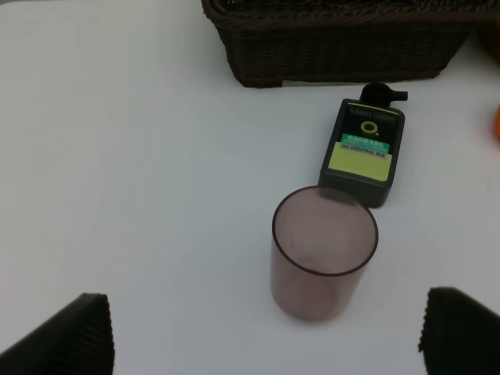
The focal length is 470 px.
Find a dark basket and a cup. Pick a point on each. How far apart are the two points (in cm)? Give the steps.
Dark basket: at (278, 41), depth ≈ 47.5 cm
Cup: at (325, 232), depth ≈ 36.1 cm
Gap across the image ≈ 18.4 cm
Depth gap = 47.5 - 36.1 = 11.4 cm
Distance = sqrt(gap across the image^2 + depth gap^2) = sqrt(18.4^2 + 11.4^2) = 21.6 cm
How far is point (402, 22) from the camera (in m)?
0.46
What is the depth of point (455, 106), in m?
0.53
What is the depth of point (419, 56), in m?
0.51
